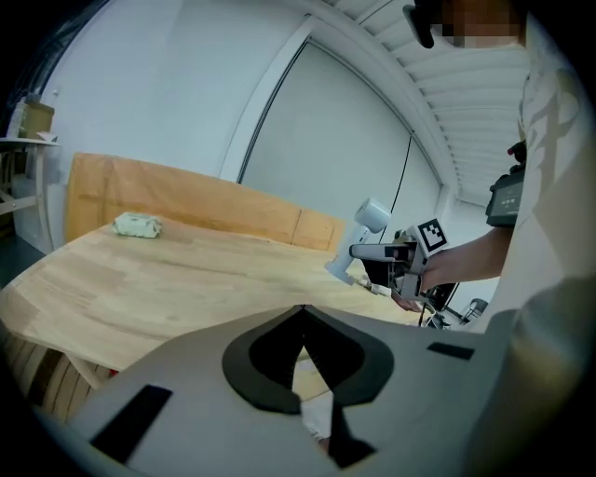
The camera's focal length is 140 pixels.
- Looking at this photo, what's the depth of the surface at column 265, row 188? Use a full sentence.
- The camera is separated from the surface at column 265, row 188 by 100.9 centimetres.
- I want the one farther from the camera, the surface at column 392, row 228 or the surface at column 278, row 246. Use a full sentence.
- In terms of distance to the camera, between the surface at column 392, row 228 and the surface at column 278, row 246 the larger belongs to the surface at column 392, row 228.
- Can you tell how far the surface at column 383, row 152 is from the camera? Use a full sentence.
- From the look of it, the surface at column 383, row 152 is 125.8 centimetres from the camera.
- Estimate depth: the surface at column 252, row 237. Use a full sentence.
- The distance from the camera to the surface at column 252, row 237 is 80.3 centimetres.
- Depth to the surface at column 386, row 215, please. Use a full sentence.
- The estimated depth of the surface at column 386, row 215 from the camera is 24.2 centimetres.
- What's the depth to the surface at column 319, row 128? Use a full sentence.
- Relative to the camera, the surface at column 319, row 128 sits at a depth of 96.1 centimetres.
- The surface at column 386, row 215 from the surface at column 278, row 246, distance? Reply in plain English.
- Straight-line distance, the surface at column 386, row 215 to the surface at column 278, row 246: 63.1 centimetres.
